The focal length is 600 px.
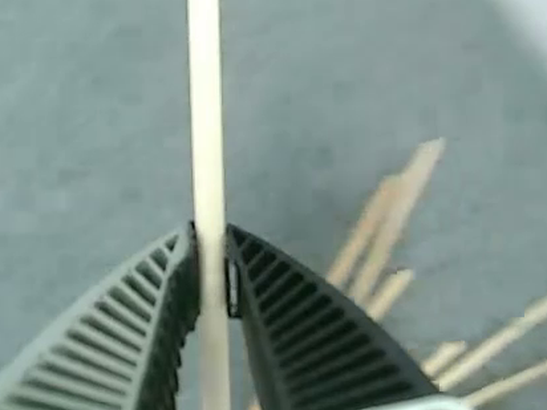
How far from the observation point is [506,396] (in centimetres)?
33.1

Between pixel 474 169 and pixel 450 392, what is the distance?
0.123 m

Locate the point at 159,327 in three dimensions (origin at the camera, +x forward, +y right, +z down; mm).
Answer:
(98, -18, 20)

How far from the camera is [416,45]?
339 millimetres

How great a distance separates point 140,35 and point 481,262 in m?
0.220

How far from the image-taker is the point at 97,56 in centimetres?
26.4

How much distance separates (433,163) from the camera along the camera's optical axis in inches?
13.21

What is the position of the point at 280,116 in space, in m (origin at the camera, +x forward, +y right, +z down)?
(0.298, 0.004, -0.045)

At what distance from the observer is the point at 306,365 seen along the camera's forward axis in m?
0.094

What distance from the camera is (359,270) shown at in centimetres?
30.6

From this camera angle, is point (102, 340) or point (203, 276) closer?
point (102, 340)

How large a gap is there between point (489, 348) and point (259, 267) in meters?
0.251

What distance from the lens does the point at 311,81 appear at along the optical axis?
0.308 metres

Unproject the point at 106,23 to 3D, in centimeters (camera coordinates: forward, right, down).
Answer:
(26.7, -7.5, -8.2)

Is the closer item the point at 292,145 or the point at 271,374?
the point at 271,374

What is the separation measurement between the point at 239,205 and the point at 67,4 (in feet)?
0.388

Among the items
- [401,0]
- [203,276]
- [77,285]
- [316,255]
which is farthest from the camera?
[401,0]

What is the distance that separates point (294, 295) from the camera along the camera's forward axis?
108 millimetres

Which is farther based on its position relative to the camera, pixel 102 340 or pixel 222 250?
pixel 222 250

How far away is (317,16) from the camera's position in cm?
31.4

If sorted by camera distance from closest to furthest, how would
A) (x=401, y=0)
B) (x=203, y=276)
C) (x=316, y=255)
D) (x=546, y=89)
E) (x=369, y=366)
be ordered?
(x=369, y=366) < (x=203, y=276) < (x=316, y=255) < (x=401, y=0) < (x=546, y=89)

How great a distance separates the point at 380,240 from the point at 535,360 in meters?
0.117

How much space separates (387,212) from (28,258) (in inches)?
6.93
